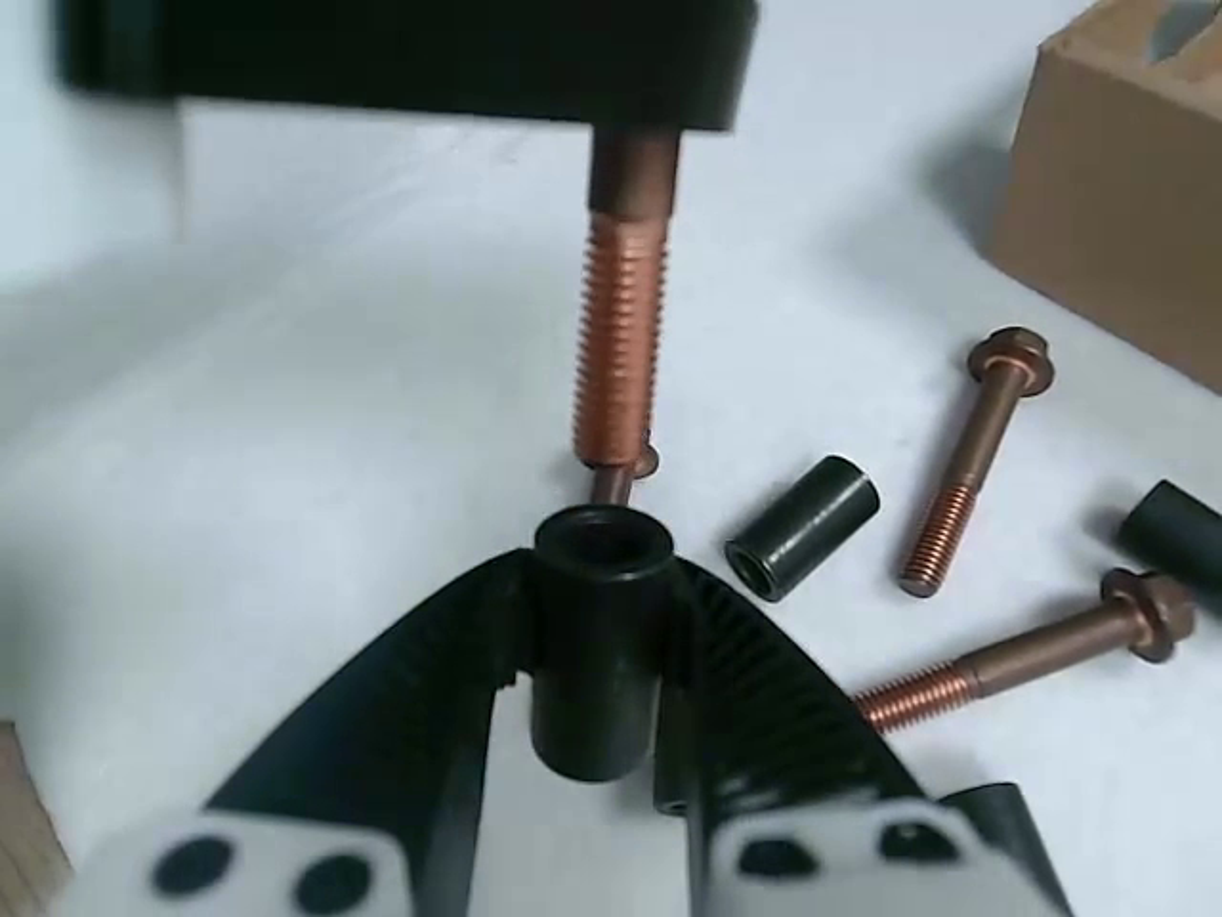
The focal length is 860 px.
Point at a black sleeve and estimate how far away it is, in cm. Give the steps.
Position in the image: (602, 640)
Edge pixels: (599, 782), (610, 506)
Span in pixels = √((610 − 599)² + (782 − 506)²) = 276 px
True span ≈ 3.9 cm
Distance = focal length × true span / span in pixels = 860 × 3.9 / 276 = 12.2 cm
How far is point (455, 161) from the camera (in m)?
0.296
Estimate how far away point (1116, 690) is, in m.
0.180
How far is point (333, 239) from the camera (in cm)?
27.8
